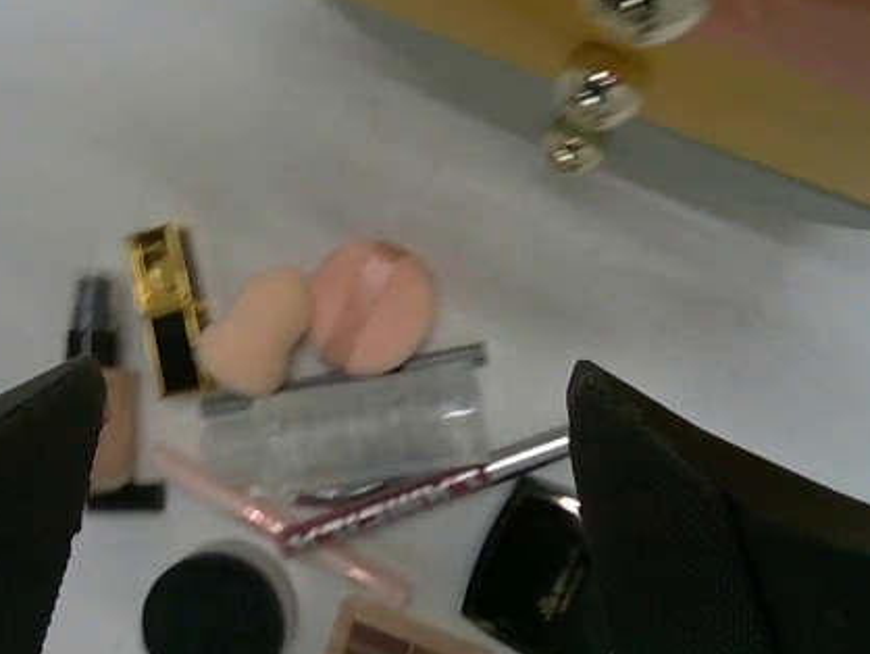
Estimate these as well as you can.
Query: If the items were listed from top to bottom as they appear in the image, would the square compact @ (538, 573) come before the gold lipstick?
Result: no
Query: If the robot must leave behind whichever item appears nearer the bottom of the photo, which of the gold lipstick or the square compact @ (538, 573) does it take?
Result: the gold lipstick
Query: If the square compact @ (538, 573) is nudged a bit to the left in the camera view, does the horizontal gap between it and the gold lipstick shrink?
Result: yes
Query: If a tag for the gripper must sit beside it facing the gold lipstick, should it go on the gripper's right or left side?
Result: left
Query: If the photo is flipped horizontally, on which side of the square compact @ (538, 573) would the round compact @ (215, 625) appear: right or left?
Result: right
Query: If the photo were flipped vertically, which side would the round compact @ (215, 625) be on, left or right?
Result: left
